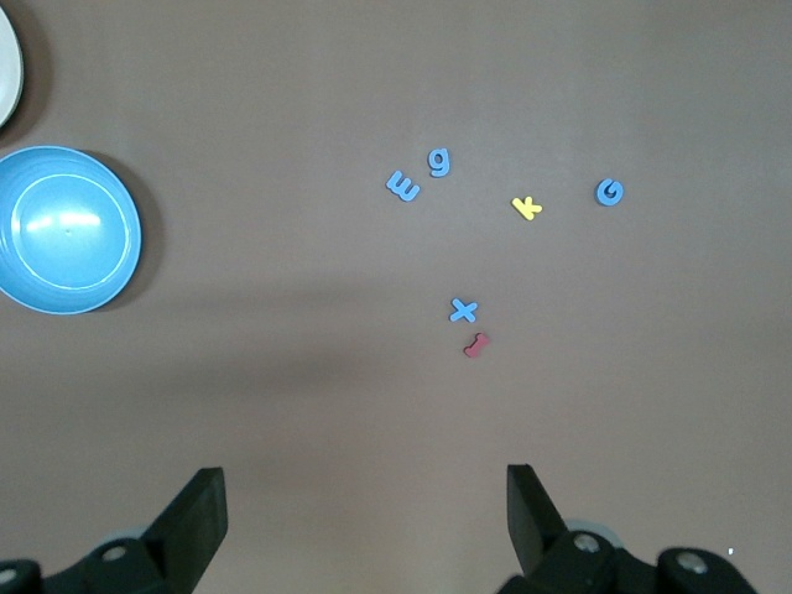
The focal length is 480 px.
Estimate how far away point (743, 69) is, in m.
0.57
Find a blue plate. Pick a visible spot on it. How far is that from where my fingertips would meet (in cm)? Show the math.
Where the fingertips would meet: at (367, 473), depth ≈ 16.4 cm
Blue plate: at (69, 223), depth ≈ 57.6 cm
Forward = object depth − fingertip depth = 57.6 − 16.4 = 41.2 cm
Right of the fingertips ≈ -38.8 cm
Down from the fingertips ≈ -15.2 cm
Total distance = √(forward² + right² + down²) = √(41.2² + (-38.8)² + (-15.2)²) = 58.6 cm
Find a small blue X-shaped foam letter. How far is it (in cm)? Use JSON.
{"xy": [463, 309], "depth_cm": 60.3}
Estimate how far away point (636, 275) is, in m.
0.60
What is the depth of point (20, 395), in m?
0.61
